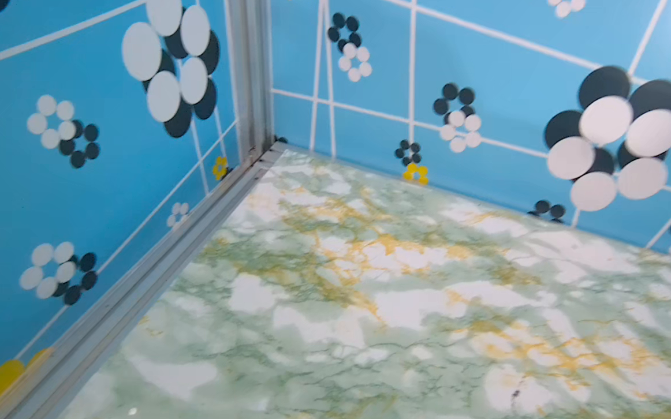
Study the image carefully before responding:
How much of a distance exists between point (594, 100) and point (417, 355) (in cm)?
34.8

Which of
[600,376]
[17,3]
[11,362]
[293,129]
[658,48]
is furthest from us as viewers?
[293,129]

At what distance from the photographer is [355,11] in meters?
0.473

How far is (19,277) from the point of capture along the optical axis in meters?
0.330

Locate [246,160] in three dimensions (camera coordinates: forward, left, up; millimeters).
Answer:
(593, 123, 66)

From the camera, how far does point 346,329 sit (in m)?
0.344

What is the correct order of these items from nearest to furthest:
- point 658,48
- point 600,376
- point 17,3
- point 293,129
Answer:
1. point 17,3
2. point 600,376
3. point 658,48
4. point 293,129

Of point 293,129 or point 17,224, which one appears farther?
point 293,129

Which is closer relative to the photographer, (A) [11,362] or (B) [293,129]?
(A) [11,362]

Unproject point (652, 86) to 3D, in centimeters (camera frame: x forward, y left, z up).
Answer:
(39.9, -35.4, 12.9)

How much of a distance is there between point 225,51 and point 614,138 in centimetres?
48.2

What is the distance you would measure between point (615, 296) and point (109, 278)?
20.99 inches

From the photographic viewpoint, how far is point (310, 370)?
31.3cm

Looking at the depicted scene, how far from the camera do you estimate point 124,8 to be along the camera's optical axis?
36.2cm

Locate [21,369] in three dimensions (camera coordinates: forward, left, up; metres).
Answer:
(0.349, 0.253, -0.124)

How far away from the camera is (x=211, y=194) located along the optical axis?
541 mm

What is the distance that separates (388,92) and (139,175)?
0.299 metres

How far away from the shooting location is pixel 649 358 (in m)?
0.331

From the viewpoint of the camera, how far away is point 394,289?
38.0cm

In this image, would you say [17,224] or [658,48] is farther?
[658,48]

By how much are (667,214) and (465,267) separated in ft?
0.984

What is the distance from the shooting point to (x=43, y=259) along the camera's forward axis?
345 mm

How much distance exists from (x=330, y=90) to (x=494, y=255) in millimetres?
293
